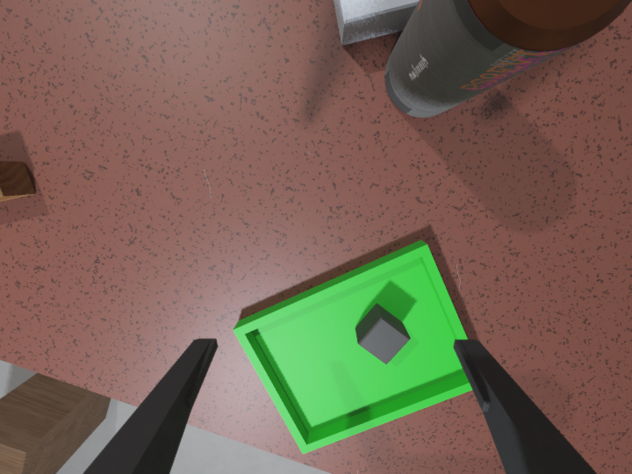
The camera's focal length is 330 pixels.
farther one between the spot at column 473, row 452 and the block at column 381, row 333: The spot at column 473, row 452.
the tray at column 341, row 373 depth value: 26.1 cm.
farther item, the can at column 483, row 46 vs the spot at column 456, row 150: The spot at column 456, row 150.
Distance (the tray at column 341, row 373, the block at column 381, row 333): 6.1 cm.
closer to camera (the spot at column 82, row 68 vs the spot at column 2, row 449): The spot at column 82, row 68.
measured depth of the spot at column 245, row 128: 22.9 cm.
estimated 3D distance, the can at column 483, row 46 to the spot at column 2, row 449: 128.5 cm.
the spot at column 164, row 309 camera distance: 25.8 cm.
